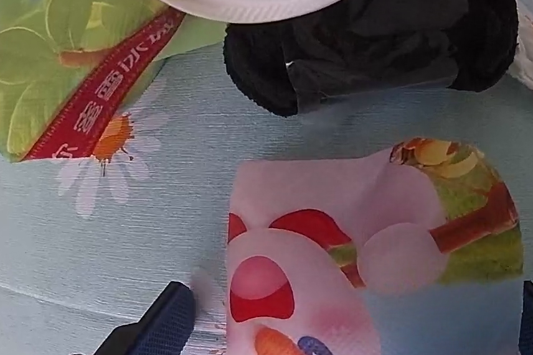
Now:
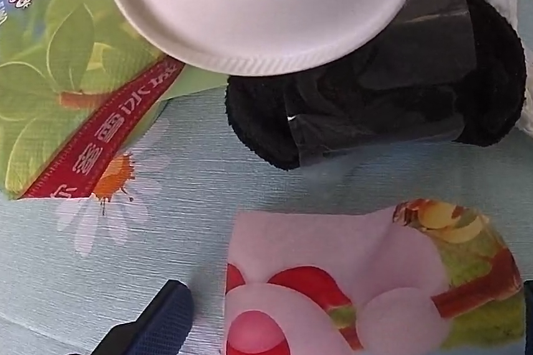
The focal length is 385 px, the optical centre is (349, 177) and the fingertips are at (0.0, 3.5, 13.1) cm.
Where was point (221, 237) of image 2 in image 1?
[222, 189]
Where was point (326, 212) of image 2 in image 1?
[324, 158]
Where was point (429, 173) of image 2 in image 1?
[425, 120]
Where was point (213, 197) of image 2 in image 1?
[213, 151]
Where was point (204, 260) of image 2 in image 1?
[205, 214]
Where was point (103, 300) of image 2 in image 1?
[106, 260]
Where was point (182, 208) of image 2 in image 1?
[182, 163]
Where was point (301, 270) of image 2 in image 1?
[302, 213]
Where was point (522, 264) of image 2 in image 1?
[517, 202]
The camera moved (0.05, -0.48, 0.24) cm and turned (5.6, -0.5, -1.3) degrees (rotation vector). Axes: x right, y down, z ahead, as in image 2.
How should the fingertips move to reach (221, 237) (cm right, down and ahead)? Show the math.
In image 1: (222, 189)
Lens distortion: too large to triangulate
Depth ≈ 12.0 cm
Right of the camera ≈ -4.2 cm
Down from the camera ≈ 1.9 cm
Offset = (right, down, depth) − fingertips = (-4.2, 1.9, 12.0) − (0.0, 3.5, 13.1) = (-4.2, -1.6, -1.1) cm
Between the fingers? maybe
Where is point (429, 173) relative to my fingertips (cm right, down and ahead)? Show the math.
In image 1: (425, 120)
Lens distortion: too large to triangulate
Depth ≈ 12.8 cm
Right of the camera = (x − centre x) × depth / focal length = (429 − 349) × 12.8 / 385 = 2.7 cm
Down from the camera = (y − centre y) × depth / focal length = (173 − 177) × 12.8 / 385 = -0.1 cm
Offset = (right, down, depth) − fingertips = (2.7, -0.1, 12.8) − (0.0, 3.5, 13.1) = (2.7, -3.6, -0.3) cm
Between the fingers? no
